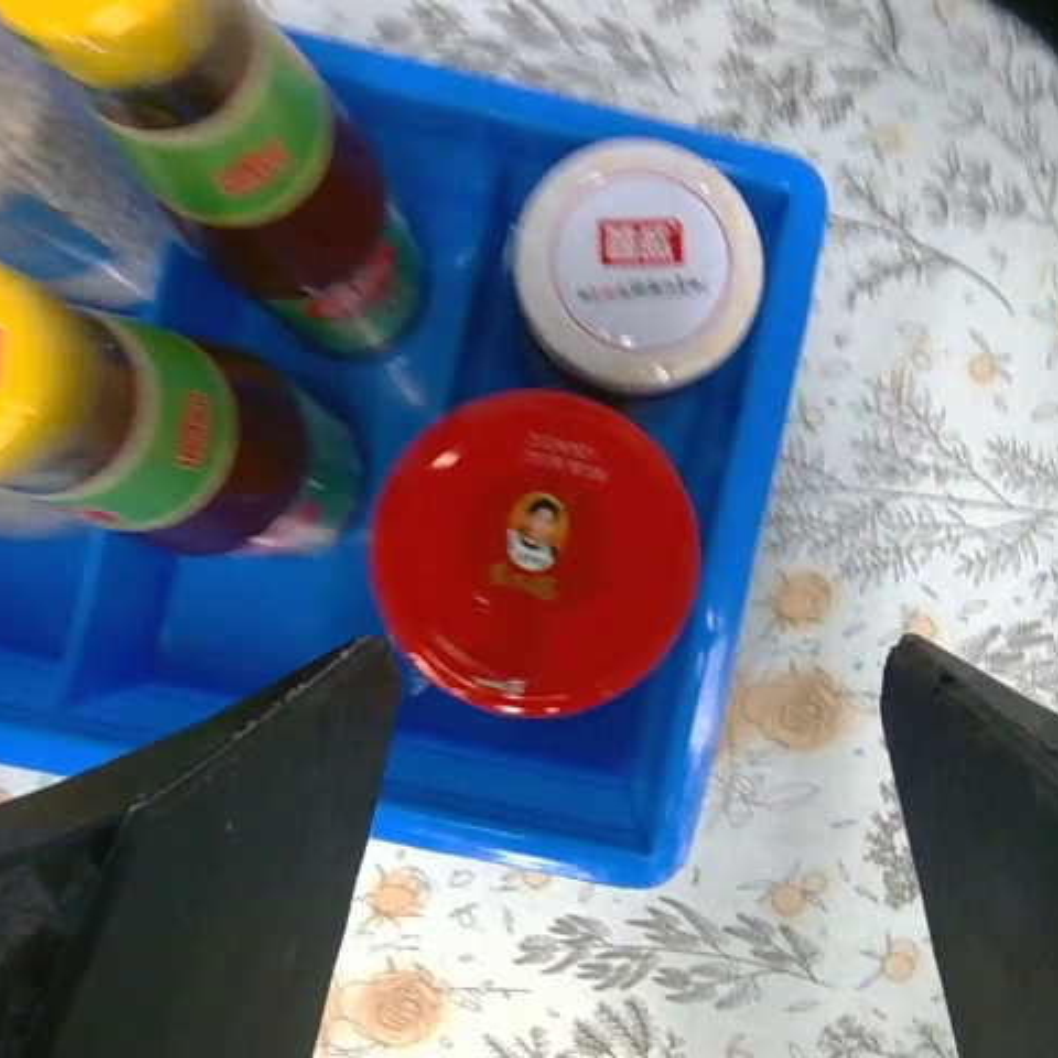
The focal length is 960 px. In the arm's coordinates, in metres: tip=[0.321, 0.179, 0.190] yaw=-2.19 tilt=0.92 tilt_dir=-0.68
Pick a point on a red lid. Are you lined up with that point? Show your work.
Red lid: pixel (536, 549)
Spot straight below the gripper: (620, 639)
Offset right in the image ≈ -0.016 m
Offset up in the image ≈ 0.018 m
Image right, in the arm's axes = (cos(yaw), sin(yaw)) = (cos(-2.19), sin(-2.19)) = (-0.580, -0.814)
Image up, in the arm's axes = (-sin(yaw), cos(yaw)) = (0.814, -0.580)
Move = offset right × image right + offset up × image up = -0.016 × (-0.580, -0.814) + 0.018 × (0.814, -0.580) = (0.024, 0.003) m
New position = tip + move = (0.321, 0.179) + (0.024, 0.003) = (0.345, 0.182) m
Distance to move = √(0.024² + 0.003²) = 0.024 m
Lined up (within 0.02 m)? 0.024 ≥ 0.02, so no
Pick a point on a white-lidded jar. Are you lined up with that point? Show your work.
White-lidded jar: pixel (640, 258)
Spot straight below the gripper: (620, 639)
Offset right in the image ≈ 0.008 m
Offset up in the image ≈ 0.090 m
Image right, in the arm's axes = (cos(yaw), sin(yaw)) = (cos(-2.19), sin(-2.19)) = (-0.580, -0.814)
Image up, in the arm's axes = (-sin(yaw), cos(yaw)) = (0.814, -0.580)
Move = offset right × image right + offset up × image up = 0.008 × (-0.580, -0.814) + 0.090 × (0.814, -0.580) = (0.069, -0.059) m
New position = tip + move = (0.321, 0.179) + (0.069, -0.059) = (0.390, 0.120) m
Distance to move = √(0.069² + (-0.059)²) = 0.091 m
Lined up (within 0.02 m)? 0.091 ≥ 0.02, so no
